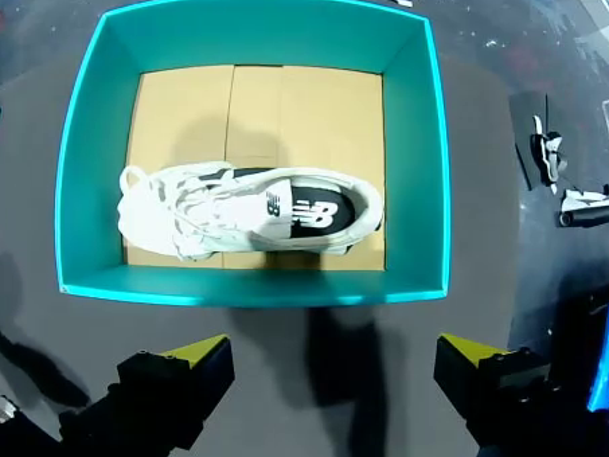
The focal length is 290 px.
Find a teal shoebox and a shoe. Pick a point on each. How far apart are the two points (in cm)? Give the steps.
Teal shoebox: at (222, 28), depth ≈ 24.2 cm
Shoe: at (195, 211), depth ≈ 24.6 cm
Gap in the image plane ≈ 21.4 cm
Depth gap = 24.6 - 24.2 = 0.4 cm
Total distance = √(gap in the image plane² + depth gap²) = √(21.4² + 0.4²) = 21.4 cm
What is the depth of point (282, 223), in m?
0.247
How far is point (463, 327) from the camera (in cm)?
41.9
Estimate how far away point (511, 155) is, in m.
0.433
